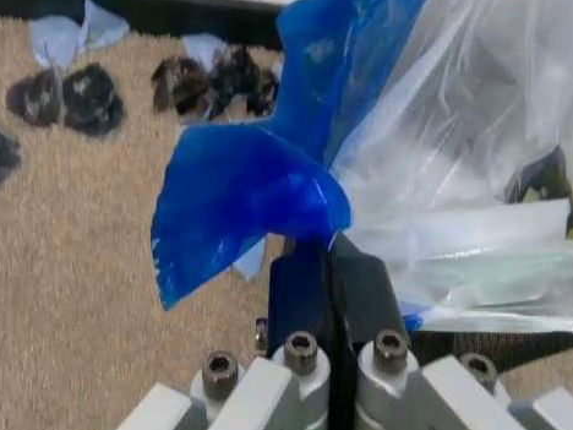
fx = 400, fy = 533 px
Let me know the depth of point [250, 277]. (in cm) 41.3
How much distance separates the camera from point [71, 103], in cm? 45.1
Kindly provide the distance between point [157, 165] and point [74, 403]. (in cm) 19.8
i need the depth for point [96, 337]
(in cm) 36.5
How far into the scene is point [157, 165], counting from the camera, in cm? 44.3
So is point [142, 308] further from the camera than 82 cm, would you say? Nope.
